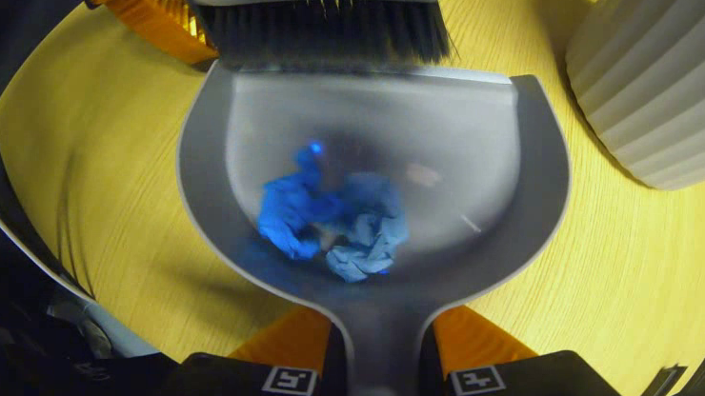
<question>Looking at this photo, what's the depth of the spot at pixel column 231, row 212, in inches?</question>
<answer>approximately 6.0 in</answer>
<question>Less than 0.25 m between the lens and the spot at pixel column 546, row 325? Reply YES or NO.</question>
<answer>YES</answer>
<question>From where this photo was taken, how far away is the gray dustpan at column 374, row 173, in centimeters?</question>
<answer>approximately 16.4 cm</answer>
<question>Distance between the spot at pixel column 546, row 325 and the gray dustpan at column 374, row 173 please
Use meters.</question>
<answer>approximately 0.149 m</answer>
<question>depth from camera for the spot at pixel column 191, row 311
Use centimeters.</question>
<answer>approximately 15.3 cm</answer>
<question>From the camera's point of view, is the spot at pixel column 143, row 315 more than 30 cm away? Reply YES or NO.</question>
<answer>NO</answer>
